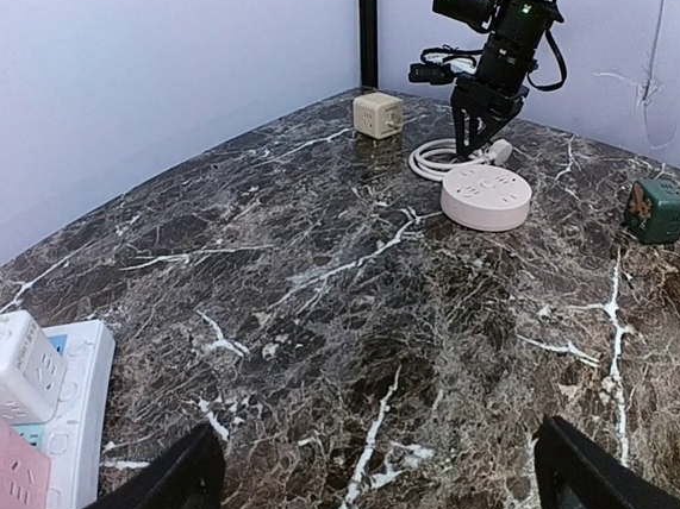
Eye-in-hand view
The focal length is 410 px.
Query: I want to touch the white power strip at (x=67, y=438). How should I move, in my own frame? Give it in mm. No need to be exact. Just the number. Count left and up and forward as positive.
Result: [198, -111, 54]
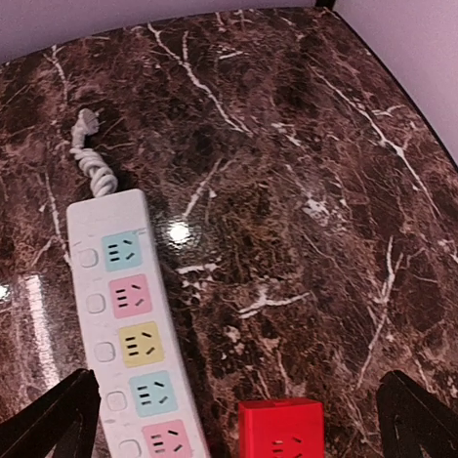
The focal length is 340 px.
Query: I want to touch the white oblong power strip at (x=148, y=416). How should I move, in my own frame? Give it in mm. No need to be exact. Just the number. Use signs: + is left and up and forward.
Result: [72, -149, 79]
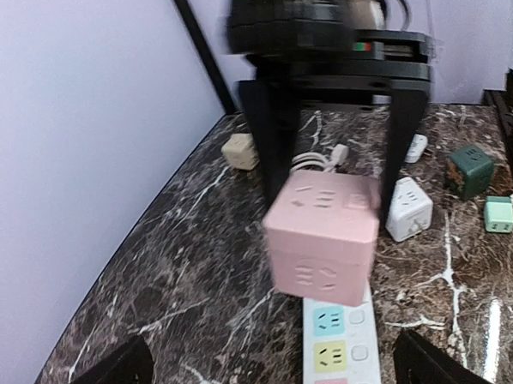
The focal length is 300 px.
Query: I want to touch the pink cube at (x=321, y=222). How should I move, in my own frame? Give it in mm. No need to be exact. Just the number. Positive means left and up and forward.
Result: [-25, 14, 69]
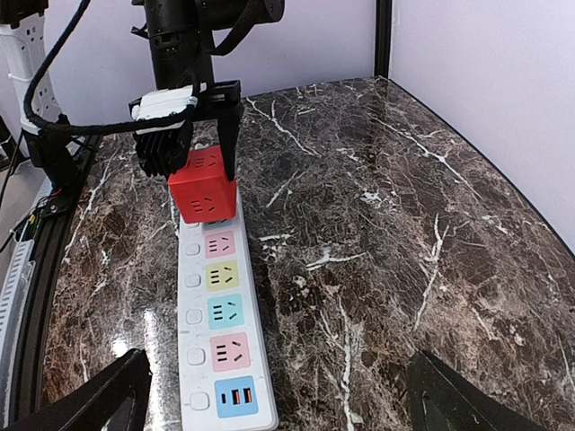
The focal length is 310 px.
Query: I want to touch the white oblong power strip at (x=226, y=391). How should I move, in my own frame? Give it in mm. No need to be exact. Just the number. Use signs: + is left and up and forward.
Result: [44, -142, 80]
